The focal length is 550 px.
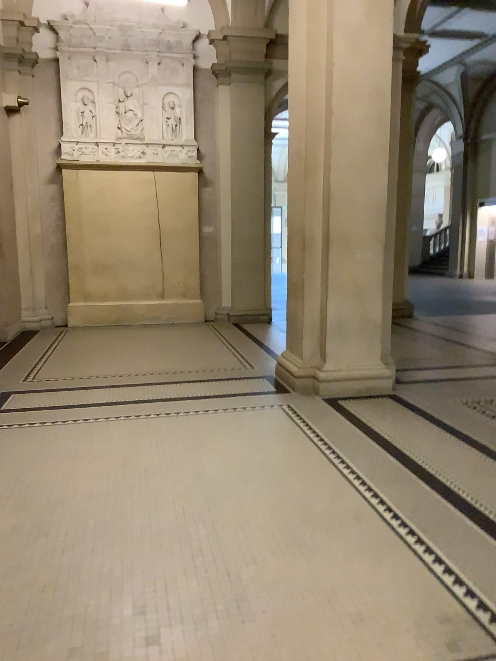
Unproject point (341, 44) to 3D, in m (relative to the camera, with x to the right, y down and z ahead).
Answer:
(0.77, -2.40, 4.63)

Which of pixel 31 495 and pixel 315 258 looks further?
pixel 315 258

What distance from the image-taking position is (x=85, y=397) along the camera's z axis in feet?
15.7

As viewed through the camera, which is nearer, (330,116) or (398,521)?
(398,521)

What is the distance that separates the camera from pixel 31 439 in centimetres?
393

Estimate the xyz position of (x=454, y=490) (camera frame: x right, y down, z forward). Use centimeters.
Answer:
(115, 91, 308)

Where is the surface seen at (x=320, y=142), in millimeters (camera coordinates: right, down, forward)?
(606, -1587, 4676)

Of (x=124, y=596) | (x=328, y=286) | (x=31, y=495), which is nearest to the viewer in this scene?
(x=124, y=596)

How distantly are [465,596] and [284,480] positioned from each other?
126 centimetres

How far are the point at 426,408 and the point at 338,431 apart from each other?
986 millimetres

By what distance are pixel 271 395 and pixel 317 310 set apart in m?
0.87

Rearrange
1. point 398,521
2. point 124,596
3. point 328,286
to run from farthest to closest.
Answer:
point 328,286 > point 398,521 > point 124,596

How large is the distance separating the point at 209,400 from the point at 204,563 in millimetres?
2471

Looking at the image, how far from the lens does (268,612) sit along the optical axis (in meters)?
2.10

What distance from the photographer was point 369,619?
2.05m

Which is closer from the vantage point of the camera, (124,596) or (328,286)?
(124,596)

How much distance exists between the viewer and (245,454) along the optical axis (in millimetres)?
3631

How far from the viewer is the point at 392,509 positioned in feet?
9.44

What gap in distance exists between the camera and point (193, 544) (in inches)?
101

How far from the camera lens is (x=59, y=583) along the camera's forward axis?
2273mm

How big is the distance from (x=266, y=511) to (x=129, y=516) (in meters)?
0.70

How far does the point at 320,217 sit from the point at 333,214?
0.49 ft

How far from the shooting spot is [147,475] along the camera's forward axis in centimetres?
331
